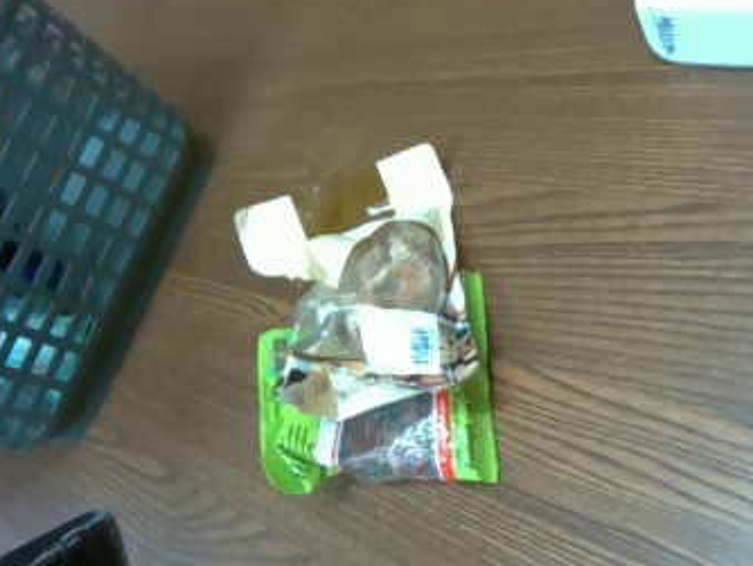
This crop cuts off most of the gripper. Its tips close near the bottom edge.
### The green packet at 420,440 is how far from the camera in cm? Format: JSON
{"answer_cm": 43.8}

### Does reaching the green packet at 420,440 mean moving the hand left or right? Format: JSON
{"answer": "left"}

